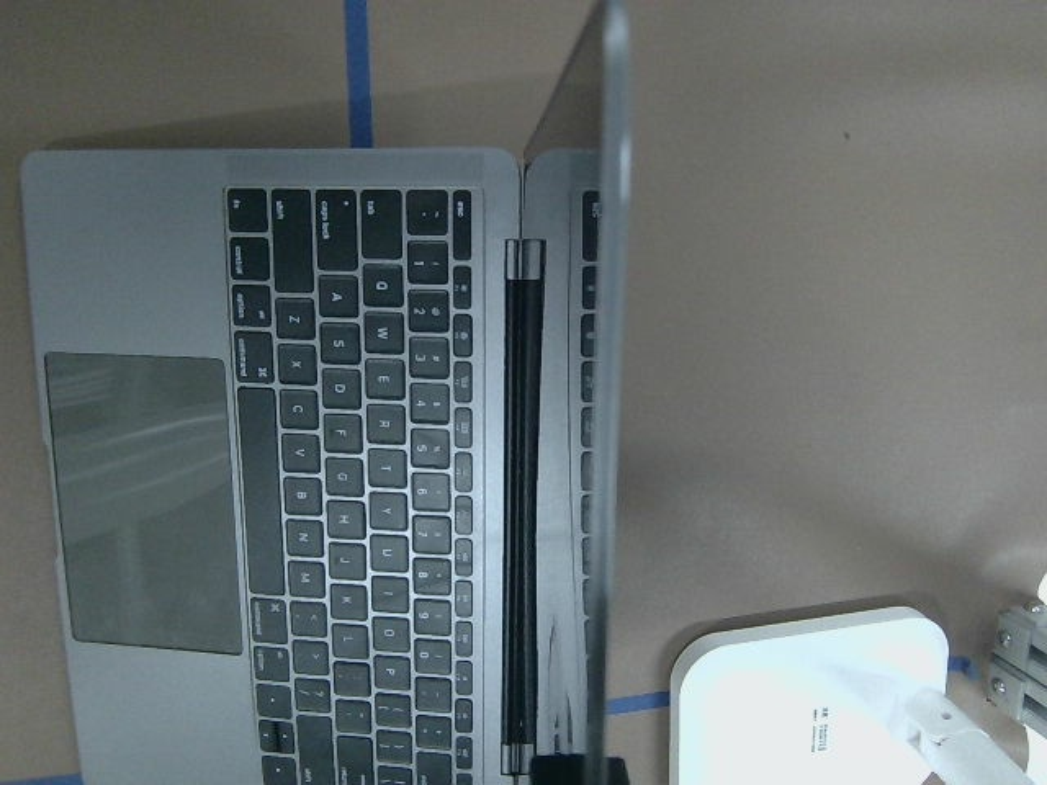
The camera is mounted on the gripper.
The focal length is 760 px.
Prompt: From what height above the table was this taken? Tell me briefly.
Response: It's 354 millimeters up.

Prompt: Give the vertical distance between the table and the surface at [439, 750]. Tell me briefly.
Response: Its height is 20 millimeters.

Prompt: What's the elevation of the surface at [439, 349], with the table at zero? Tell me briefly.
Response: Its height is 21 millimeters.

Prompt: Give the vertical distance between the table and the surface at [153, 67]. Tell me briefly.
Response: Its height is 0 millimeters.

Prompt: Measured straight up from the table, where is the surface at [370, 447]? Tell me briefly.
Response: It's 18 millimeters up.

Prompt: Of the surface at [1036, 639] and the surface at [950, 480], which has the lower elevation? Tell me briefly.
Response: The surface at [950, 480] is lower.

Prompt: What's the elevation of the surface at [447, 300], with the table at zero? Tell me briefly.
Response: Its height is 20 millimeters.

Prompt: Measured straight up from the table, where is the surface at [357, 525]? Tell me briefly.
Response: It's 17 millimeters up.

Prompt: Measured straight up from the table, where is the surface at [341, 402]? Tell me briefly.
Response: Its height is 18 millimeters.

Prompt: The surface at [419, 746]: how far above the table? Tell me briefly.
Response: Its height is 19 millimeters.

